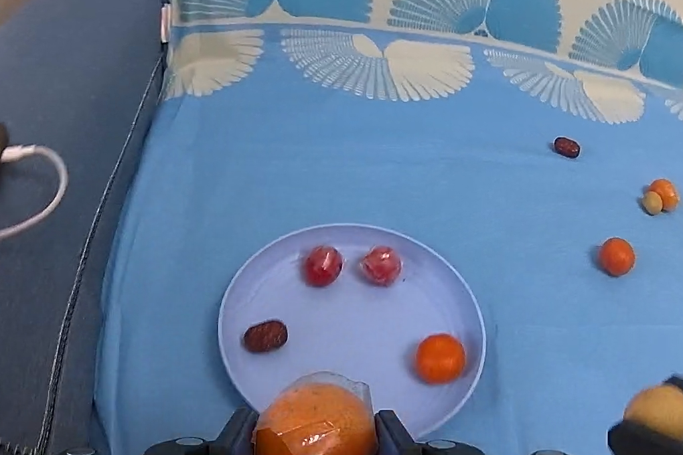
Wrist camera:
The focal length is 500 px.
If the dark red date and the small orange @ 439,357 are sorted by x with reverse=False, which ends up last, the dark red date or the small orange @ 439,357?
the small orange
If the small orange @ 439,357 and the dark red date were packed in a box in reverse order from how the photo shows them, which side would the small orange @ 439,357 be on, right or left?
left
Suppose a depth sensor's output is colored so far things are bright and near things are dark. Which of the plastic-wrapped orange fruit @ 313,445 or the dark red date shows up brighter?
the dark red date
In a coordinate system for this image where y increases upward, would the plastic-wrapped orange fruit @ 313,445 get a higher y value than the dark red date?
no
